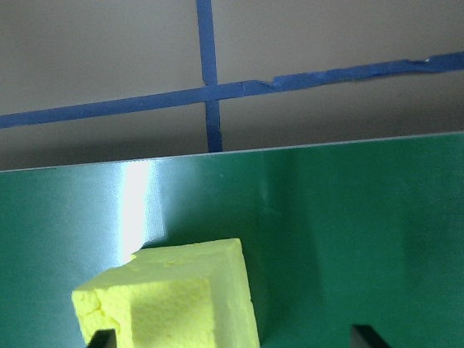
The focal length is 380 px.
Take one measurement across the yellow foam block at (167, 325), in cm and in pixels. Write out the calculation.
Physical size ≈ 8.2 cm
Opposite edges: (83, 335), (253, 315)
Size in the image = √((253 − 83)² + (335 − 315)²) = 171 px
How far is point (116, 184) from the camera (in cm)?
21.0
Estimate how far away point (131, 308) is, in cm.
15.7
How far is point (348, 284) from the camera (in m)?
0.187
